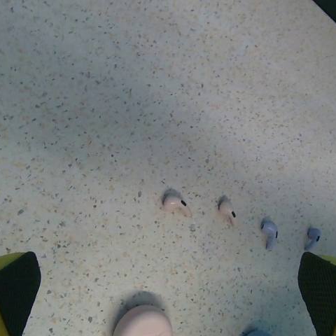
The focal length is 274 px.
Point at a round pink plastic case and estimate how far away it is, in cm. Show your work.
Position in the image: (143, 323)
Edge pixels: (119, 320), (169, 320)
Size in pixels = 169 − 119 = 50 px
True size ≈ 4.1 cm
Distance = focal length × true size / size in pixels = 274 × 4.1 / 50 = 22.5 cm
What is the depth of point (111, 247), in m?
0.224
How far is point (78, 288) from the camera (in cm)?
20.6
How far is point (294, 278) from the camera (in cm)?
32.4
